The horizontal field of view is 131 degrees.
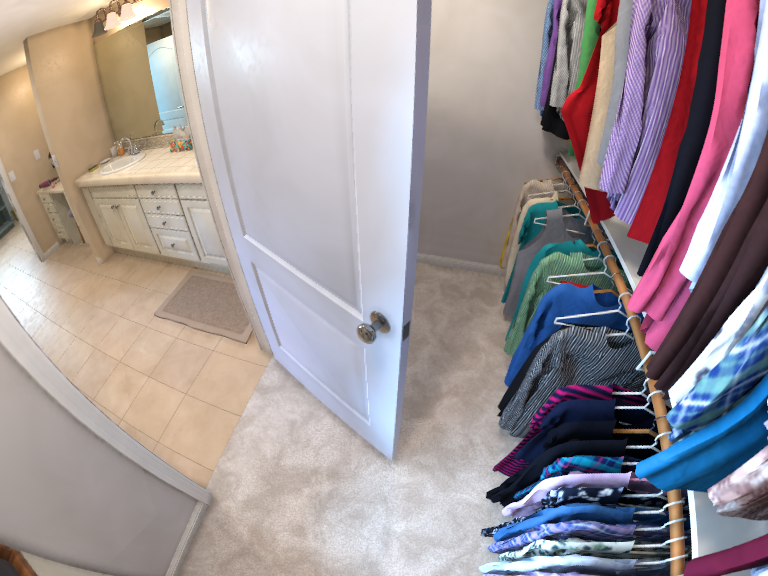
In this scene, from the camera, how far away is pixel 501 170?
188.0cm

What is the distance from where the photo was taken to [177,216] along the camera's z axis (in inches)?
79.58

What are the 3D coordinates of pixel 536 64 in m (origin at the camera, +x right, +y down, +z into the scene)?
(0.820, -1.202, 1.401)

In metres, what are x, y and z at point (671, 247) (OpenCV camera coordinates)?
(0.463, -0.065, 0.400)

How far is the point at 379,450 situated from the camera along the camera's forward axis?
4.706 ft

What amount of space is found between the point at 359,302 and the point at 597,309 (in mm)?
844

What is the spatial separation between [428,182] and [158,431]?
7.179 ft

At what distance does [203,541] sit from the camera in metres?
1.043

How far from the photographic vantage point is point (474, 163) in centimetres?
189.8

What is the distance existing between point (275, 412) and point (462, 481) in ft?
3.203

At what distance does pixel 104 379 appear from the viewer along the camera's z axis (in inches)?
63.61

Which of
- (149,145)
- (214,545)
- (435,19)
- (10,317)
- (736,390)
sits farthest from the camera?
(149,145)

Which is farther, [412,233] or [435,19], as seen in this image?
[435,19]

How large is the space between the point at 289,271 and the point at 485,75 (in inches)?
58.41

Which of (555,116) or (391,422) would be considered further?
(555,116)

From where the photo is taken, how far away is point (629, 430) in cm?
62.8

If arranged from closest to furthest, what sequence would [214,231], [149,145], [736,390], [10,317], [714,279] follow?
[736,390], [714,279], [10,317], [214,231], [149,145]

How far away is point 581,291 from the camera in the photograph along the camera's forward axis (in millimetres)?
1019

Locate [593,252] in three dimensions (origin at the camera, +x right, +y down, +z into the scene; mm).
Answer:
(858, -145, 1189)

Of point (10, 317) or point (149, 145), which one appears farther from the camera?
point (149, 145)

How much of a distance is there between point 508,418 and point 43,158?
5110 millimetres

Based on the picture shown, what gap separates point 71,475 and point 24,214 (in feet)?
12.959

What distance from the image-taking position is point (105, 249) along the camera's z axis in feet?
8.281
